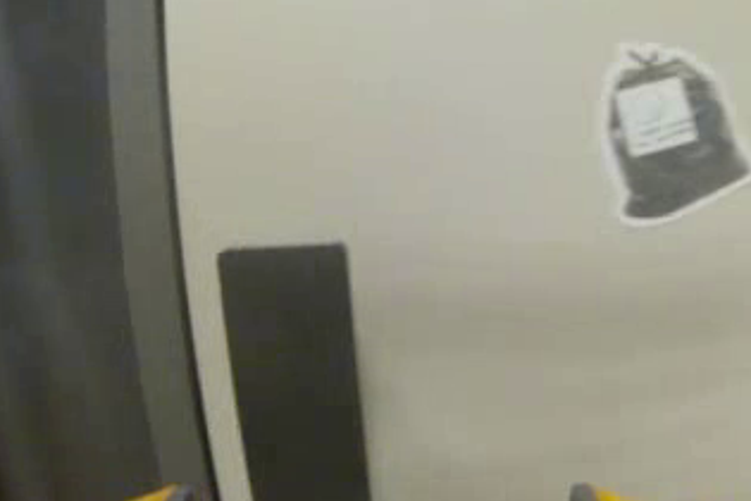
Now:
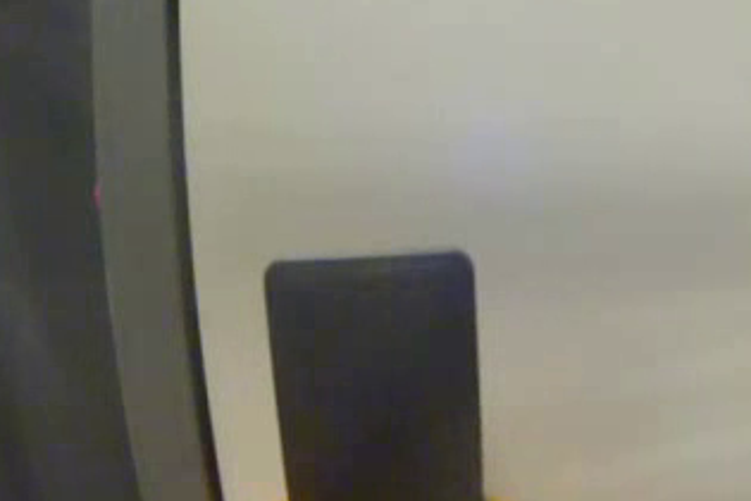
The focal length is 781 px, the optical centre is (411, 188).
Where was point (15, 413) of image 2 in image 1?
[51, 390]
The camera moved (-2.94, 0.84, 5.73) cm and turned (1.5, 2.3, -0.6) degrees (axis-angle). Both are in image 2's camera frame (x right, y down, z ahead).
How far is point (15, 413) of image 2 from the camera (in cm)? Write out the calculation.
Match in image 1: (51, 390)
Lens distortion: too large to triangulate
Depth by eye ≈ 71.6 cm
